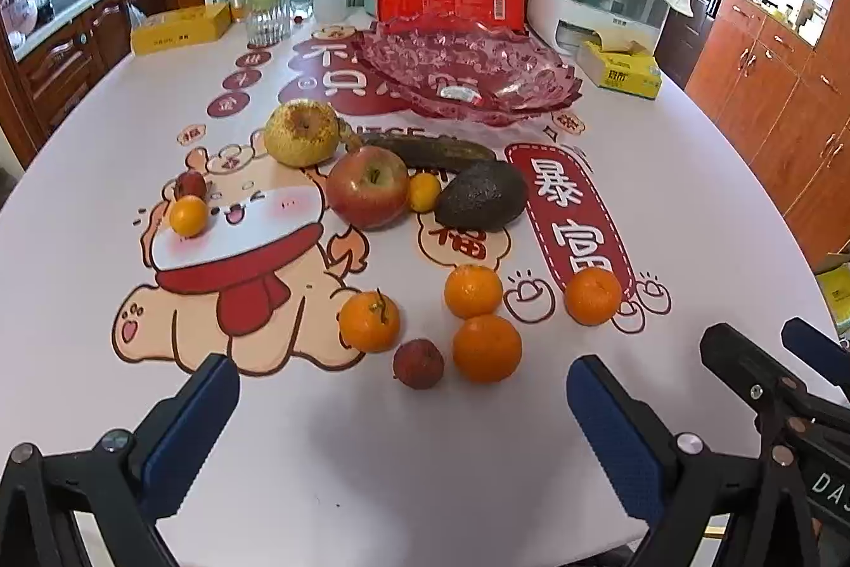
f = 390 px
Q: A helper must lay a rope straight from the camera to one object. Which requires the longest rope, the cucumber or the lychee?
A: The cucumber
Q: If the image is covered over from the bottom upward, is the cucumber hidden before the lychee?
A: No
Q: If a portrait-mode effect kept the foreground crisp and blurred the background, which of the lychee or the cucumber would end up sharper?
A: The lychee
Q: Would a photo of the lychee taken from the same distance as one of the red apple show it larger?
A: No
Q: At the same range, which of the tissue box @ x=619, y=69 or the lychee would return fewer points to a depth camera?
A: The lychee
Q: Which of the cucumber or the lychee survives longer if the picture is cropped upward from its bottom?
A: The cucumber
